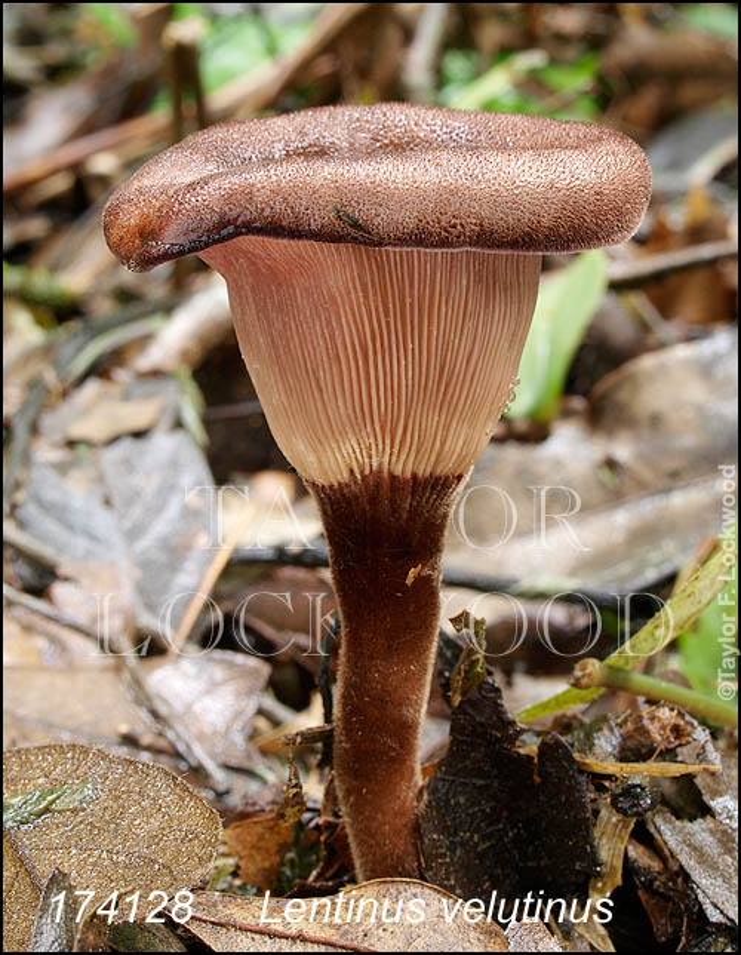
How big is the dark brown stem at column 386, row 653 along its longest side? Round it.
2 inches.
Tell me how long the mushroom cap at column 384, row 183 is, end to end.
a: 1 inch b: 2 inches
b: 2 inches
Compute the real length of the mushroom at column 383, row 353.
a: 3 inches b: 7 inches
a: 3 inches
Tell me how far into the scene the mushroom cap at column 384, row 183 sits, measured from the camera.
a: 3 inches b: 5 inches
b: 5 inches
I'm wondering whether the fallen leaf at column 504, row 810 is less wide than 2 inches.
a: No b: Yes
b: Yes
